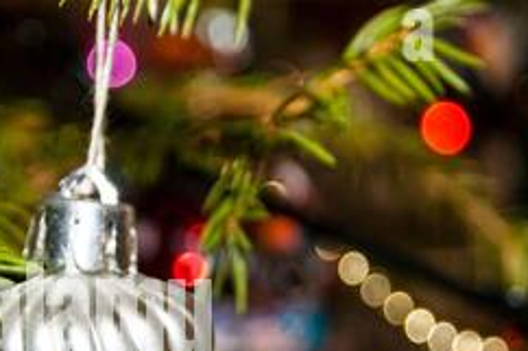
- How far is the surface at (1, 321) located from the ornament cap at (84, 230)?
1) 0.015 m
2) 0.027 m
- 2)
- How far back from the lens is the surface at (77, 339)?
1) 0.349 m
2) 0.191 m
- 1)
- how far is the silver christmas ornament at (86, 321) from the surface at (219, 140) in real life
1) 0.060 m
2) 0.120 m
- 2)
- How far away from the viewer does the silver christmas ornament at (86, 321) sit?
1) 0.350 m
2) 0.083 m
3) 0.170 m
- 1)
- Taking 0.5 m as the threshold, is the ornament cap at (84, 230) beyond it from the camera?
1) Yes
2) No
- 2)
- What distance is the surface at (219, 140) from the camera at?
1) 0.457 m
2) 0.215 m
- 1)
- Estimate depth: the surface at (171, 334).
1) 0.232 m
2) 0.355 m
- 2)
